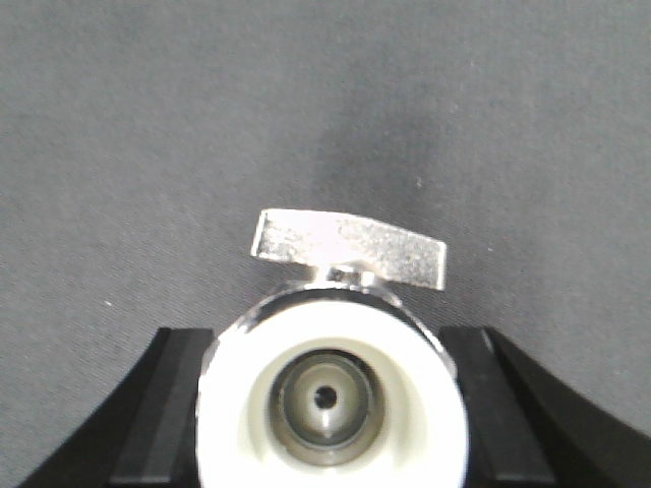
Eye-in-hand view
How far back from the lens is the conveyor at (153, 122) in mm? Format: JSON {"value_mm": 289}
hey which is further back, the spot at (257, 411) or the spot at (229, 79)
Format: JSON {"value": "spot at (229, 79)"}
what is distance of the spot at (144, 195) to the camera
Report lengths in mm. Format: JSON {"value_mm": 279}
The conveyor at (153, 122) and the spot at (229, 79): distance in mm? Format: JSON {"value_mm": 50}
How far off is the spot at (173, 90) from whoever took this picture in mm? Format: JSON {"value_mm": 294}
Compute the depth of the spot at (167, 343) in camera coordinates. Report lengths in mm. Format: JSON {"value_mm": 105}
